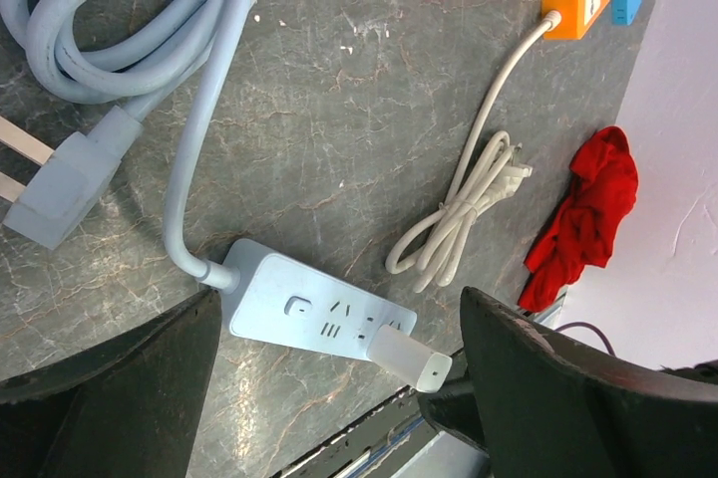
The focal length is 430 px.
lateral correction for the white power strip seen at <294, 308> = left
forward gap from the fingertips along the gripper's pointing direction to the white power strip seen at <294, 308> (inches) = 1.3
